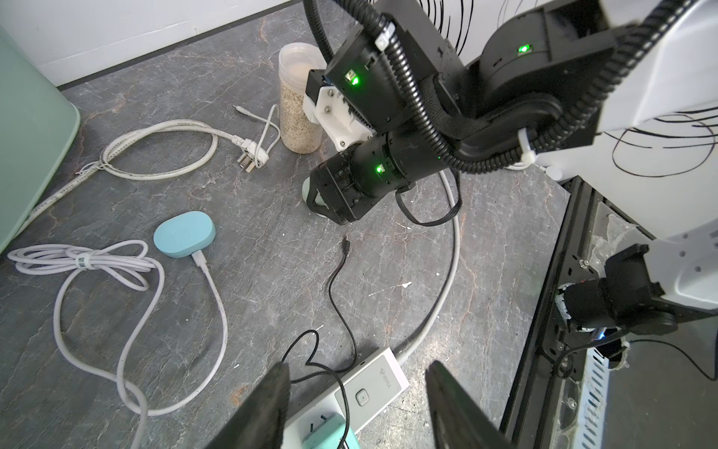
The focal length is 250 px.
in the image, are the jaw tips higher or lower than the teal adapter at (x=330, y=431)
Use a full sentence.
In the image, the jaw tips appear higher than the teal adapter at (x=330, y=431).
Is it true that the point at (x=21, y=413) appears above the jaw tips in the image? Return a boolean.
False.
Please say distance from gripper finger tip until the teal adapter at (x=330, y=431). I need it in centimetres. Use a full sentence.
The straight-line distance between the gripper tips and the teal adapter at (x=330, y=431) is 19.0 centimetres.
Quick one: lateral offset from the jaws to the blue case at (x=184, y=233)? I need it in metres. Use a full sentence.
The lateral move that lines the hand up with the blue case at (x=184, y=233) is 0.195 metres left.
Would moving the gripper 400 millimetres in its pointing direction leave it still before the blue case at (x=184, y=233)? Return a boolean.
false
